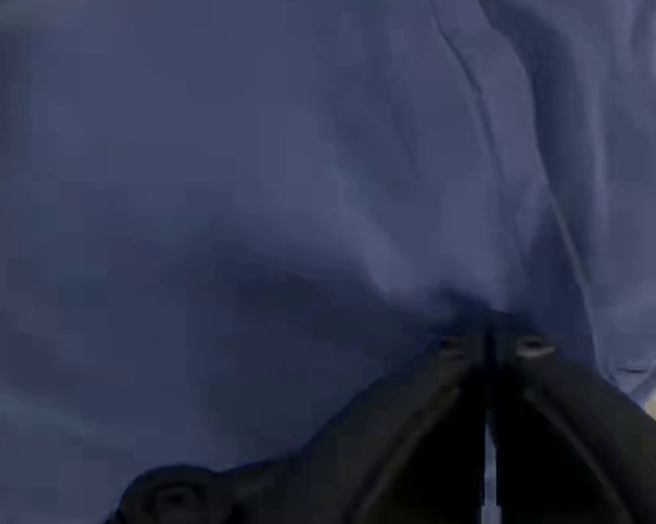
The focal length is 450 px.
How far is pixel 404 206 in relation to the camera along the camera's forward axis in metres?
0.112

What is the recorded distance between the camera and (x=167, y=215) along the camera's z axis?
0.102 m

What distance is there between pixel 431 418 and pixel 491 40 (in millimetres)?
101

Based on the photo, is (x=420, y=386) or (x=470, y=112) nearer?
(x=420, y=386)

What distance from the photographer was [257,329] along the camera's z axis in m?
0.108

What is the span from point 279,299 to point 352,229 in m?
0.024

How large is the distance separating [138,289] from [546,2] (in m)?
0.138

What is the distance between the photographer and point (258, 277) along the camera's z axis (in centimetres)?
10.7

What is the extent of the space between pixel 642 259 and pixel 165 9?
0.154 metres

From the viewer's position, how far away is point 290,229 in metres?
0.107

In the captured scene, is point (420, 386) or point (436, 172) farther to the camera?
point (436, 172)

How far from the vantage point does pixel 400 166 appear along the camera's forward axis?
112 mm

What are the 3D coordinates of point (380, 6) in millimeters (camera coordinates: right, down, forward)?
(11, -69, 110)

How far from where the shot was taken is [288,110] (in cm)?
10.7

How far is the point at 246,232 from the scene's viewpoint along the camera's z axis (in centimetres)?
10.6

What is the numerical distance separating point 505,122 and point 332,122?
48 millimetres

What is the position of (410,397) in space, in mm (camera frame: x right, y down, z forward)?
(14, 25, 83)

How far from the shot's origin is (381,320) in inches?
4.39

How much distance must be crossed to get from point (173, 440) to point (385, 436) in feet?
0.178

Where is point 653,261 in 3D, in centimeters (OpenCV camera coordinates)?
(9.9, 0.5, 11.7)
